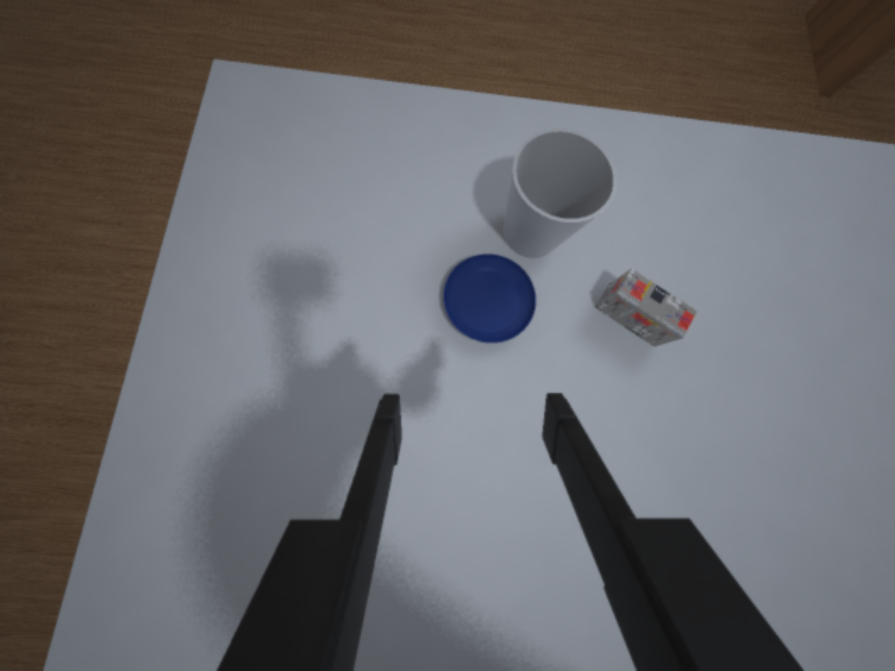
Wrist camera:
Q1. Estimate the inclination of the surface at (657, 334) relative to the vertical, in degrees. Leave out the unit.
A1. 0

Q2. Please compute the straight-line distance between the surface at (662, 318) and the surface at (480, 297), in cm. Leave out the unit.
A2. 17

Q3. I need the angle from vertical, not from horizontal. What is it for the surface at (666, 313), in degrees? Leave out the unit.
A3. 90

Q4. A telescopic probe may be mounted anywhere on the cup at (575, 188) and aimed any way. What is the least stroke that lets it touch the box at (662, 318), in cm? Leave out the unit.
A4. 6

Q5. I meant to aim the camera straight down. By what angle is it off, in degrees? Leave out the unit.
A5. 13

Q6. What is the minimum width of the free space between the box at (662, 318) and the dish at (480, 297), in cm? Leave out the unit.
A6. 7

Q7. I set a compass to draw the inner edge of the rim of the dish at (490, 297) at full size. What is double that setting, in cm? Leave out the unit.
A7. 9

